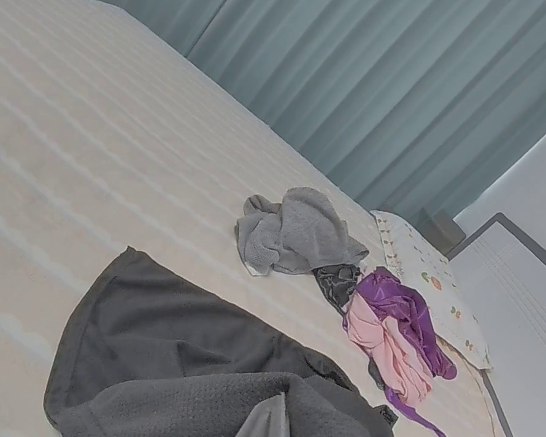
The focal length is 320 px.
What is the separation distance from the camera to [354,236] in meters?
0.987

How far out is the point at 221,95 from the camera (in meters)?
1.194

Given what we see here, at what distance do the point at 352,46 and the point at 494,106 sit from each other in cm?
81.0

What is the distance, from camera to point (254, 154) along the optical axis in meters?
0.919

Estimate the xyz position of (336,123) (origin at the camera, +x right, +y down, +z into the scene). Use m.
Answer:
(0.324, -0.495, 1.603)

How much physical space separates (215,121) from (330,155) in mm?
900

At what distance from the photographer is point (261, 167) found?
2.862 feet

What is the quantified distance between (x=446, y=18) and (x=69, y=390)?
1.861 m

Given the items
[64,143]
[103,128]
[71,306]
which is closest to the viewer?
[71,306]

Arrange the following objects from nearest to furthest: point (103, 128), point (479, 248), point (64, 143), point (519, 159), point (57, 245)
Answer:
point (57, 245), point (64, 143), point (103, 128), point (479, 248), point (519, 159)

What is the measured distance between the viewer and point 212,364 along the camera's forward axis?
299 mm

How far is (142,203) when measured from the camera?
431mm

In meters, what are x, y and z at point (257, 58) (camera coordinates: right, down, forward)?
(-0.083, -0.819, 1.547)

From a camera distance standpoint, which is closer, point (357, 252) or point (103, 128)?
point (103, 128)

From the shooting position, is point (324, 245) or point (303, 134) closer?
point (324, 245)

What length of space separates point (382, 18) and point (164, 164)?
1.400m

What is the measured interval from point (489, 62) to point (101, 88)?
1.709 metres

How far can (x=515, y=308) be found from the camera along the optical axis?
900 mm

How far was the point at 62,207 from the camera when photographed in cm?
33.0

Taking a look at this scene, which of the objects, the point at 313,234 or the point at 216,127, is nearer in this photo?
the point at 313,234

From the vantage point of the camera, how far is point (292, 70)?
5.052 ft

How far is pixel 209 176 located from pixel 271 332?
35.9cm

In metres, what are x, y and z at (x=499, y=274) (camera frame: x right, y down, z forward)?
(0.894, 0.209, 1.068)
